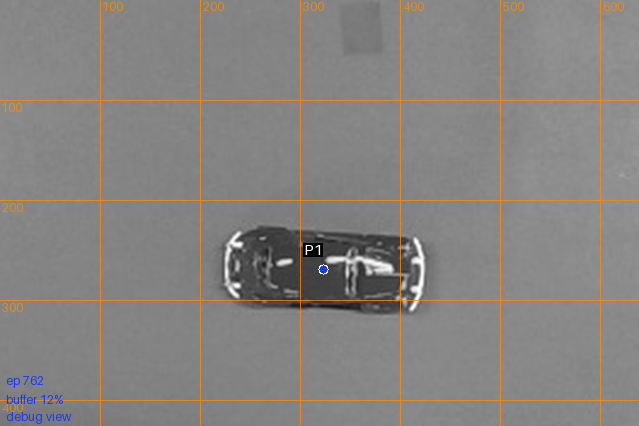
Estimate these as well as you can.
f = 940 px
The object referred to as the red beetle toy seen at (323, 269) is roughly 119 mm long.
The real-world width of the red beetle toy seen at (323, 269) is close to 44 mm.
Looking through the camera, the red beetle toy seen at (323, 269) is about 539 mm away.
